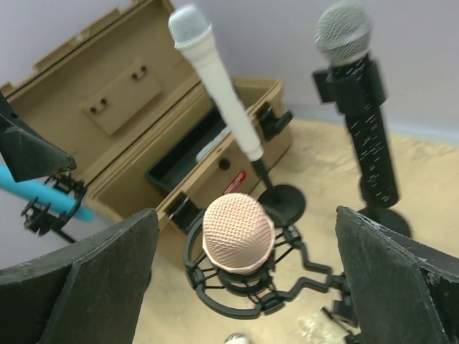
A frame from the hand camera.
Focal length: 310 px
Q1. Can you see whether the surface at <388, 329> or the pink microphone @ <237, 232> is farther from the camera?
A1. pink microphone @ <237, 232>

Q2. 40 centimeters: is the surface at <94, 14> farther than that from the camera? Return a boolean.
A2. true

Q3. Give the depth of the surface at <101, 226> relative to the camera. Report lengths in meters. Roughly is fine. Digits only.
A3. 0.83

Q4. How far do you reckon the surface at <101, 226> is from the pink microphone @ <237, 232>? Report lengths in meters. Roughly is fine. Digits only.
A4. 0.73

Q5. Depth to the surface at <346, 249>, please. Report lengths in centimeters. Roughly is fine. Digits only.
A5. 13

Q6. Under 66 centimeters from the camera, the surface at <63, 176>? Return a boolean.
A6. true

